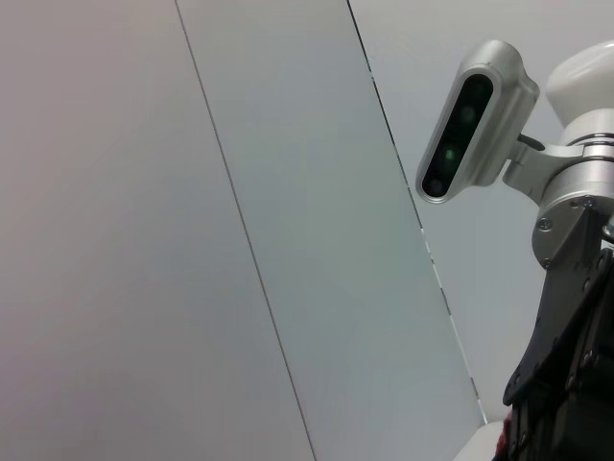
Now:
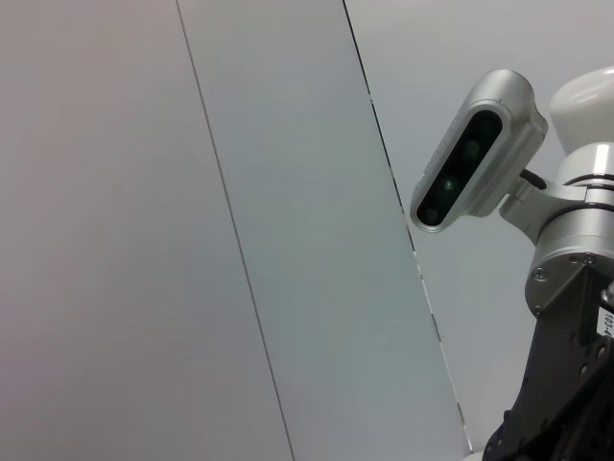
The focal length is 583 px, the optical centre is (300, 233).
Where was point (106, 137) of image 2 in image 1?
[109, 130]
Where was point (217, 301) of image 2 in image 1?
[227, 287]
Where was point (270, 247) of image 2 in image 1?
[277, 232]
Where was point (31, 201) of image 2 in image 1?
[39, 196]
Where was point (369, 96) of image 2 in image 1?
[370, 74]
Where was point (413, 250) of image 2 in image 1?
[421, 227]
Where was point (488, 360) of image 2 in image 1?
[500, 335]
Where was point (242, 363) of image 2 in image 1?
[254, 347]
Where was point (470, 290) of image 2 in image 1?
[479, 266]
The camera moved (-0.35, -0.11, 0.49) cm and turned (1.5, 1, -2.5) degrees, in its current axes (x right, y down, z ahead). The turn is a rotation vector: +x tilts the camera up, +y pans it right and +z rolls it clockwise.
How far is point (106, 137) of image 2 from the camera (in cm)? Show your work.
Same point in image 1: (109, 130)
Lens distortion: small
Without the rotation = (109, 130) rotated by (-1.5, -1, 2.5) degrees = (103, 137)
Parallax in x = 103 - 106 = -3 px, too small to triangulate
Depth ~ 48.8 cm
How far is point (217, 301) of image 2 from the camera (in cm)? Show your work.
Same point in image 1: (227, 287)
Lens distortion: small
Without the rotation = (227, 287) rotated by (-1.5, -1, 2.5) degrees = (214, 299)
Parallax in x = 214 - 217 = -3 px, too small to triangulate
Depth ~ 53.6 cm
